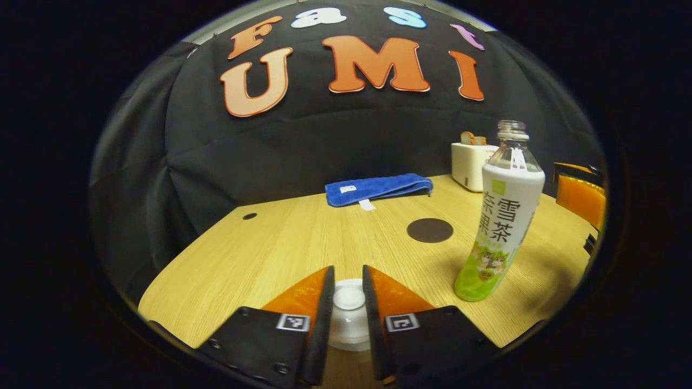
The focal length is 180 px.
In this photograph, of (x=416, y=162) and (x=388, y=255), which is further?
(x=416, y=162)

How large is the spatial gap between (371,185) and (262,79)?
625 millimetres

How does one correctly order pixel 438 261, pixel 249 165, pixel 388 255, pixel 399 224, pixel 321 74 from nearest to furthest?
pixel 438 261
pixel 388 255
pixel 399 224
pixel 321 74
pixel 249 165

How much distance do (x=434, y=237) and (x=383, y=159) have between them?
40.0cm

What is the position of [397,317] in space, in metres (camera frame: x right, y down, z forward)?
(0.024, 0.064, 0.061)

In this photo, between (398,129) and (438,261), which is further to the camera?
(398,129)

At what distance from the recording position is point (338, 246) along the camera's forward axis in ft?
1.09

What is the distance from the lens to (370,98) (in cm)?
49.7

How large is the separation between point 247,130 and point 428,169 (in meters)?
0.72

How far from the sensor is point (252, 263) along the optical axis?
28.5 centimetres

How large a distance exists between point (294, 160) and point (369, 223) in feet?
1.28

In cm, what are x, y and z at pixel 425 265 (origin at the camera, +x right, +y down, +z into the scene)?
(12.4, 12.0, 23.5)

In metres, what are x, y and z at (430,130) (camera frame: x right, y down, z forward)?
(0.299, -0.277, 0.525)

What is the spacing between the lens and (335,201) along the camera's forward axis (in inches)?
22.29

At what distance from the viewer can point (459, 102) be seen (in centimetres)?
44.9

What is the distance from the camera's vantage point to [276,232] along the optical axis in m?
0.42

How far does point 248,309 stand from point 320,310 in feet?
0.13

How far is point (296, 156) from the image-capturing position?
60.1 centimetres

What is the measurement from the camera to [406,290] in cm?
9.6

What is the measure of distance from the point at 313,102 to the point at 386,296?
62.3cm

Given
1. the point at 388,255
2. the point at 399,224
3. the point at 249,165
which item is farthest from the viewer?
the point at 249,165

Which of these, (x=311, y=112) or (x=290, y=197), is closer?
(x=311, y=112)

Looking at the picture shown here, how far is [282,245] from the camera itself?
35.6 centimetres
